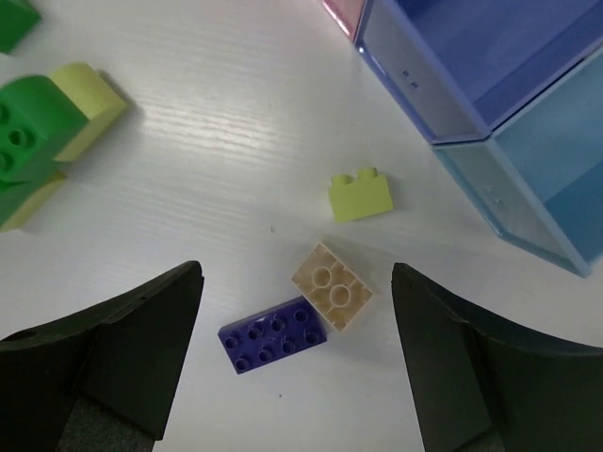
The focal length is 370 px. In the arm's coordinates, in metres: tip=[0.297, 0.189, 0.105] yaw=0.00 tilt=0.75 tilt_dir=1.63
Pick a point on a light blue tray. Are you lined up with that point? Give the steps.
Light blue tray: at (534, 162)
Spot straight below the gripper: (308, 238)
Error right in the picture ≈ 0.134 m
Error up in the picture ≈ 0.047 m
Picture right, in the arm's axes = (cos(yaw), sin(yaw)) = (cos(0.00), sin(0.00)) = (1.000, 0.000)
Picture up, in the arm's axes = (-sin(yaw), cos(yaw)) = (0.000, 1.000)
Move = error right × picture right + error up × picture up = 0.134 × (1.000, 0.000) + 0.047 × (0.000, 1.000) = (0.134, 0.047) m
Target = tip + move = (0.297, 0.189) + (0.134, 0.047) = (0.431, 0.236) m
Length of the move = √(0.134² + 0.047²) = 0.142 m
Lined up (within 0.02 m)? 0.142 ≥ 0.02, so no
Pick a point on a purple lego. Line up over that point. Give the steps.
Purple lego: at (287, 329)
Spot straight below the gripper: (308, 238)
Error right in the picture ≈ -0.012 m
Error up in the picture ≈ -0.057 m
Picture right, in the arm's axes = (cos(yaw), sin(yaw)) = (cos(0.00), sin(0.00)) = (1.000, 0.000)
Picture up, in the arm's axes = (-sin(yaw), cos(yaw)) = (0.000, 1.000)
Move = error right × picture right + error up × picture up = -0.012 × (1.000, 0.000) + (-0.057) × (0.000, 1.000) = (-0.012, -0.057) m
Target = tip + move = (0.297, 0.189) + (-0.012, -0.057) = (0.285, 0.132) m
Length of the move = √((-0.012)² + (-0.057)²) = 0.058 m
Lined up before moving (within 0.02 m)? 0.058 ≥ 0.02, so no
